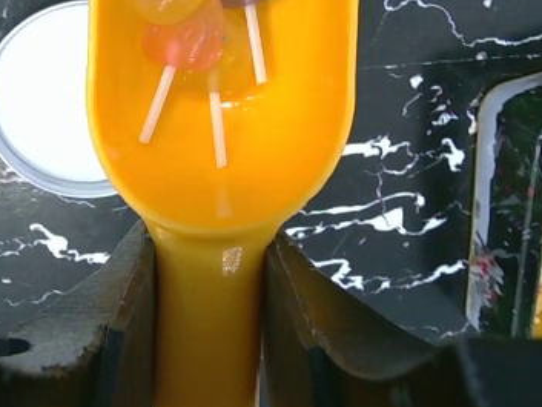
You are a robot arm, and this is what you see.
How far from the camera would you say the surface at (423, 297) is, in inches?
14.9 in.
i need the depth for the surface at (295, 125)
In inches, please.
5.1 in.
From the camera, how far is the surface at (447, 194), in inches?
13.5 in.
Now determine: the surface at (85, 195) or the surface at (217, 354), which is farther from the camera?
The surface at (85, 195).
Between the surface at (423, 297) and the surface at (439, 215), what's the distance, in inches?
2.3 in.
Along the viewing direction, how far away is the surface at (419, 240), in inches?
13.9 in.
